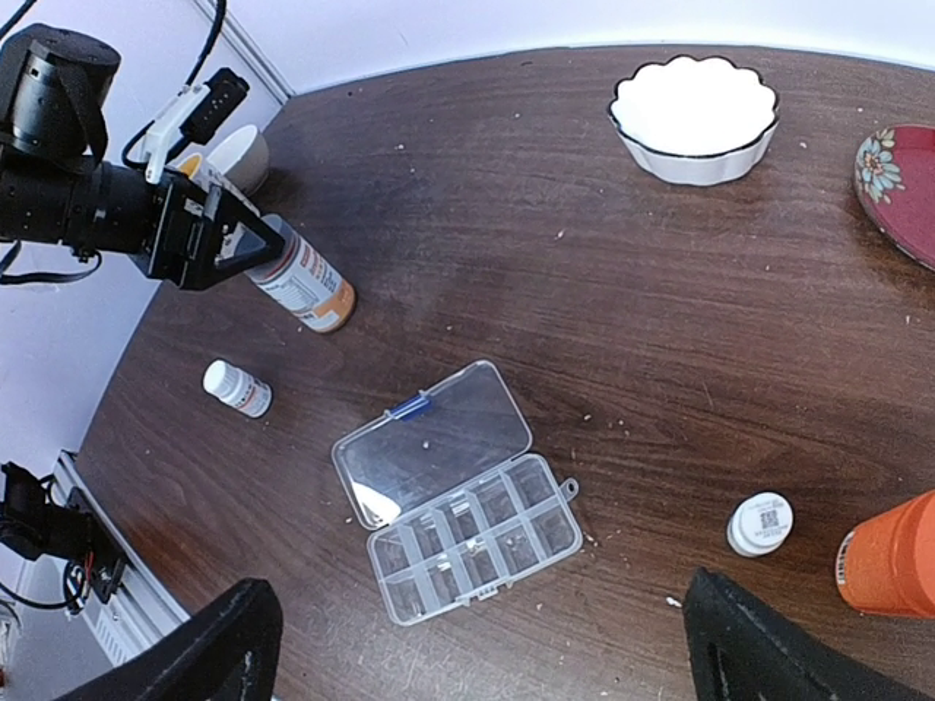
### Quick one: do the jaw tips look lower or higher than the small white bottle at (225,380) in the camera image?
Lower

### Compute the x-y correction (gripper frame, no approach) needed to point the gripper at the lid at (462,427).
0.010 m left, 0.089 m down

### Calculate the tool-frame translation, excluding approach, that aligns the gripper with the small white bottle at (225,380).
0.209 m left, 0.089 m down

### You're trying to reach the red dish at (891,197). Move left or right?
Right

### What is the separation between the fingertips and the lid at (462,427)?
0.228 m

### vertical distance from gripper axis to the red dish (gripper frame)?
0.082 m up

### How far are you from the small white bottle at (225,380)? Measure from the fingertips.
0.353 m

